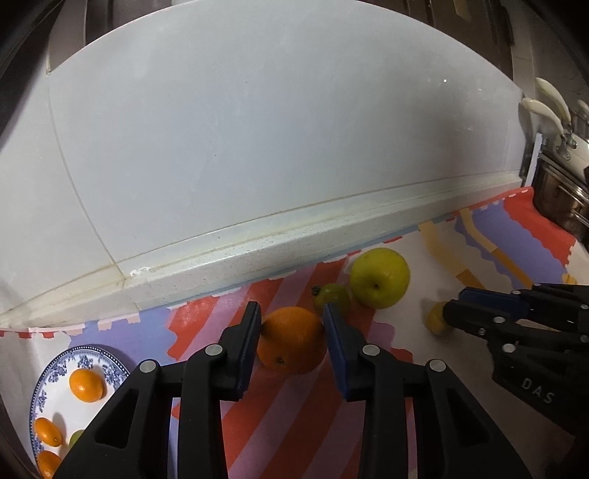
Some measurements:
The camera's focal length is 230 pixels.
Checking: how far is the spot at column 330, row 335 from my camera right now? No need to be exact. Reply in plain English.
The camera is 96 mm from the spot at column 330, row 335.
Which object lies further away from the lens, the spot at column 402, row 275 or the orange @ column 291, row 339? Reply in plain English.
That would be the spot at column 402, row 275.
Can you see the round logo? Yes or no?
no
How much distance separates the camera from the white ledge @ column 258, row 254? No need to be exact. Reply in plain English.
About 187 mm from the camera.
